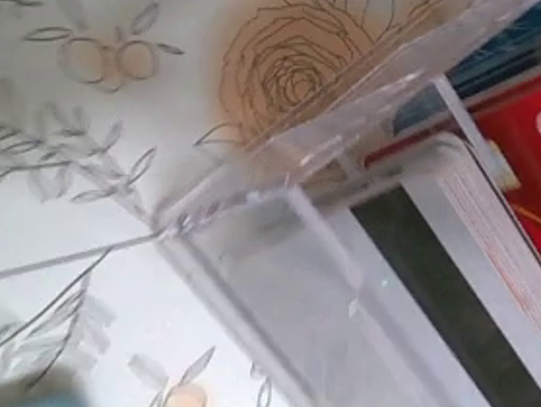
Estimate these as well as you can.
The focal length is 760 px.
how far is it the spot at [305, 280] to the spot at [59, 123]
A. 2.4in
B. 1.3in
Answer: A.
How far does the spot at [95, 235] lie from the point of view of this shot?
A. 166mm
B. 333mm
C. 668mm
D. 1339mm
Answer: A.
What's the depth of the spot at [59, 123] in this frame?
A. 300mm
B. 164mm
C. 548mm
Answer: B.
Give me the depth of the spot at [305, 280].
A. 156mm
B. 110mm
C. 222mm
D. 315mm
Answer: A.
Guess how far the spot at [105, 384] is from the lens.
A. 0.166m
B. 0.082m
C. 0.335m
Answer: A.
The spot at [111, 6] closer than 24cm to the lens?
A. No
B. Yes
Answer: B.
